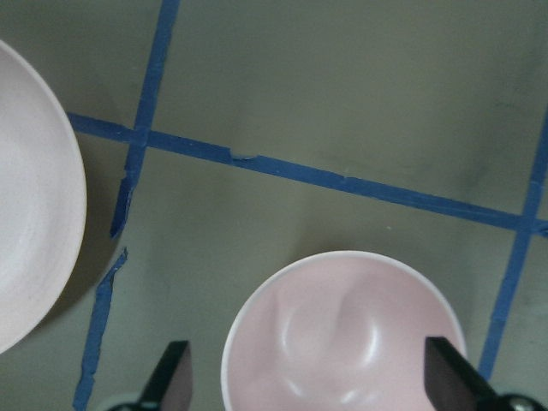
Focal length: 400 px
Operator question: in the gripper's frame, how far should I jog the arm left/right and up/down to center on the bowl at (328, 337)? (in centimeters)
Right by 2.0 centimetres / down by 3.3 centimetres
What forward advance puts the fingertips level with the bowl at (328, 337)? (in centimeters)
~8.5 centimetres
